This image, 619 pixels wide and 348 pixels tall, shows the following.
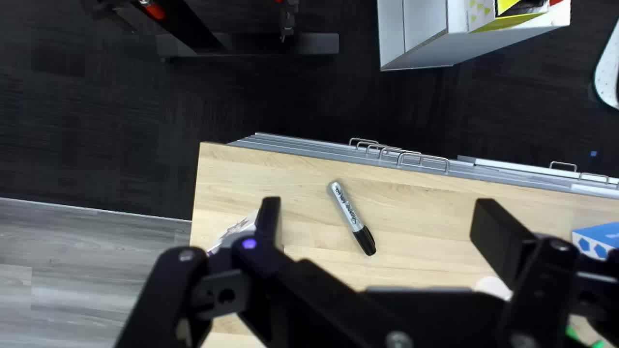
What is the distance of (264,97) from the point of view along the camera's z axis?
1.42m

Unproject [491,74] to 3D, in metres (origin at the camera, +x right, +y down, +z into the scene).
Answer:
(0.741, -0.416, 1.461)

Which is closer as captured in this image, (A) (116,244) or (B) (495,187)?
(B) (495,187)

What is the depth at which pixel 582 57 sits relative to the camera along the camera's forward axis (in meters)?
1.48

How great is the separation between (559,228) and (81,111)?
1.58 meters

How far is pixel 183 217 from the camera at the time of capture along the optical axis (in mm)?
1488

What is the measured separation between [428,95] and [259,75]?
0.69 m

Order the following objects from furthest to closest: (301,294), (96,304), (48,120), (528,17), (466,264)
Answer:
(96,304)
(48,120)
(528,17)
(466,264)
(301,294)

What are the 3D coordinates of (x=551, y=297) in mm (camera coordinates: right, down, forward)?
(58, 30, 86)

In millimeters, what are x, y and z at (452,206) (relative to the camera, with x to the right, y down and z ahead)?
(241, 54, 605)

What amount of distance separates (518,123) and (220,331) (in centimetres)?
143.7

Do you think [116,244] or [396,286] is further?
[116,244]

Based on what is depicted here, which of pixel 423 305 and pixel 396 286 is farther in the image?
pixel 396 286

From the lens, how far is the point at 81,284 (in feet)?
4.99

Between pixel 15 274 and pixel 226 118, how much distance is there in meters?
1.11

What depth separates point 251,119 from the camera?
4.695 feet

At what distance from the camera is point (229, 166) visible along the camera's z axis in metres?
0.57

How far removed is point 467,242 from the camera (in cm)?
61.5

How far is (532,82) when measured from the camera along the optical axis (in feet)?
4.84

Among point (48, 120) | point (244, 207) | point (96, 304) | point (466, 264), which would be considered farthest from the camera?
point (96, 304)

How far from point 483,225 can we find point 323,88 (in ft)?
4.35

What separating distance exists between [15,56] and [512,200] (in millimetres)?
1714

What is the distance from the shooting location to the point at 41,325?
1547 millimetres
